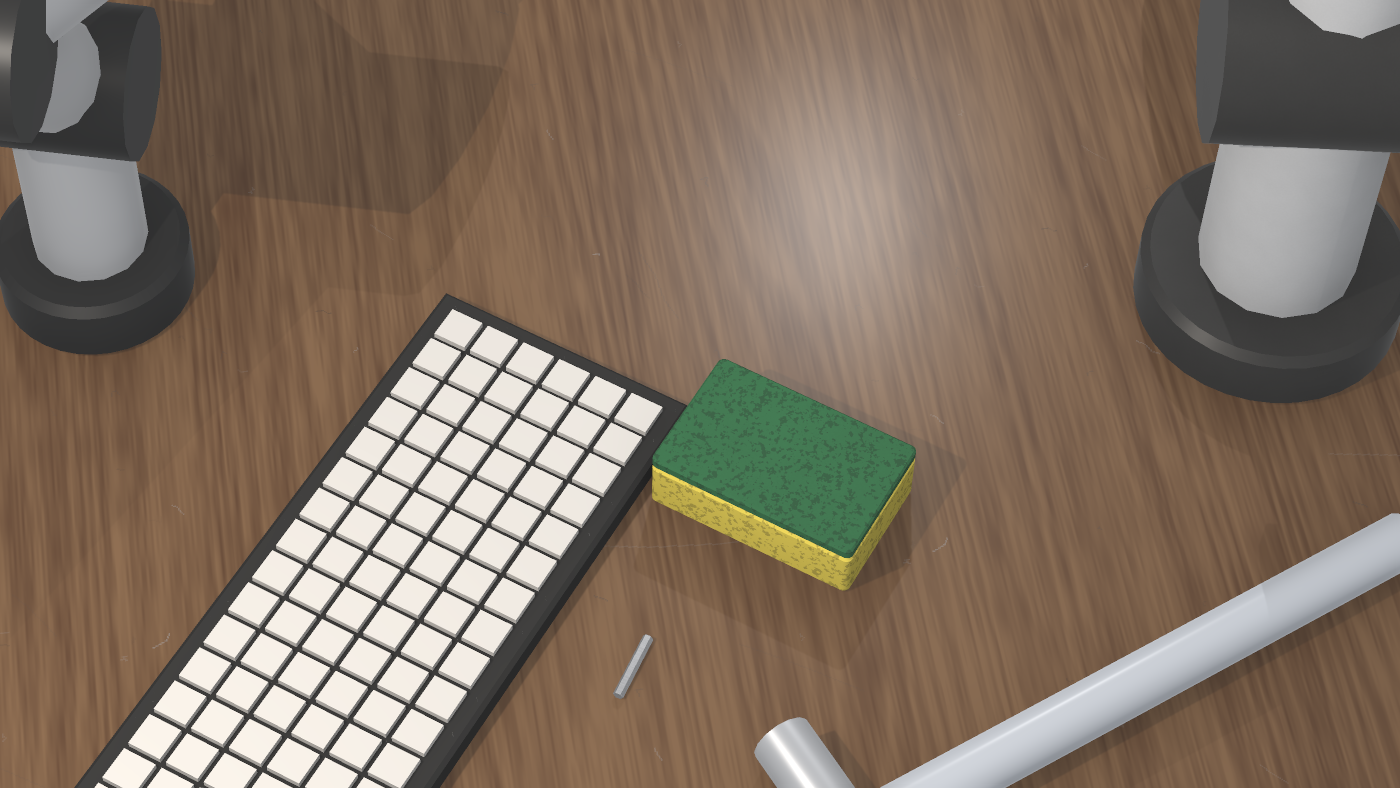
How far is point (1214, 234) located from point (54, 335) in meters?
0.531

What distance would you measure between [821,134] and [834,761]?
0.360m

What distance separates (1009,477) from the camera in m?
1.564

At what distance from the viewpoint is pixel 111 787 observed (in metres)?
1.446

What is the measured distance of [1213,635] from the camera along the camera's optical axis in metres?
1.488

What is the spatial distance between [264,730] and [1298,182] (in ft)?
1.653

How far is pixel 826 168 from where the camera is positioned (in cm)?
166.6

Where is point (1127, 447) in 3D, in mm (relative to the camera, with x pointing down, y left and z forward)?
(24, -195, 1575)

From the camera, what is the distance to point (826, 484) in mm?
1519

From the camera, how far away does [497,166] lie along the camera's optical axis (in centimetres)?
166.2

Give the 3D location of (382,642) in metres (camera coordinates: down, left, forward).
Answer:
(0.107, 0.137, 1.487)

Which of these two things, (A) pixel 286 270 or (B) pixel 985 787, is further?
(A) pixel 286 270

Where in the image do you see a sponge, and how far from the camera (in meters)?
(783, 473), 1.522 meters

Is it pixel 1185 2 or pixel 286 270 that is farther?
pixel 1185 2

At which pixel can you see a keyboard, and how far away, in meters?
(403, 572), 1.511 meters

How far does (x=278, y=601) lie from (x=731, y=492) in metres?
0.203

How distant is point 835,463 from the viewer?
5.006 feet

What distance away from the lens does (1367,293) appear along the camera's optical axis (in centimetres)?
158.5
